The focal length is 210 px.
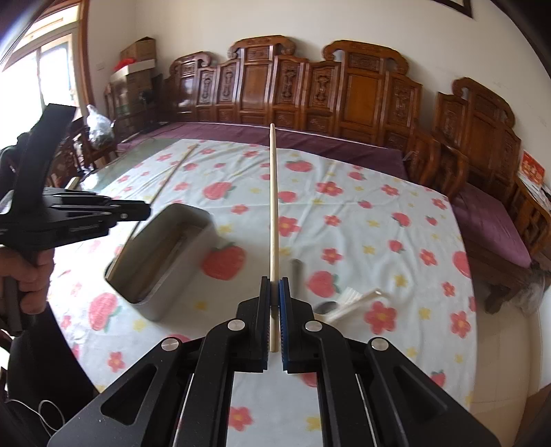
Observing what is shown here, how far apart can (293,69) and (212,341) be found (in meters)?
1.448

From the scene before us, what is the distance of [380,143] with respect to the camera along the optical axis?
1.046 meters

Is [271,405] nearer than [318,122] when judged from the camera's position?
Yes

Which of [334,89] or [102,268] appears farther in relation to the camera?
[334,89]

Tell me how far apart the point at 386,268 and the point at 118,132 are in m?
2.038

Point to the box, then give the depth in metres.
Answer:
[162, 254], 0.359 metres

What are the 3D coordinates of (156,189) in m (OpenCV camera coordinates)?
(-0.339, -0.123, 0.534)

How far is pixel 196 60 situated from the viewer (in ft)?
4.039

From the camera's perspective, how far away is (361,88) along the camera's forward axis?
938 mm

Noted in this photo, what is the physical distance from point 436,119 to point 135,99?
7.702ft

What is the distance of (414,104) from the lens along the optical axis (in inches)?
32.94

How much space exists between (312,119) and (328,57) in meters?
0.436

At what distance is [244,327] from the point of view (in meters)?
0.078

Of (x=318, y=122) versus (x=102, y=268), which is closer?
(x=102, y=268)

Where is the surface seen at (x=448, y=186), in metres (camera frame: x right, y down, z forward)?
(0.679, -0.180, 0.608)

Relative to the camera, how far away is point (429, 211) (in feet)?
1.491

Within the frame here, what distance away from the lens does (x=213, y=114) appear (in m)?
1.430

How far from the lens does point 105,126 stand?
1.279 meters
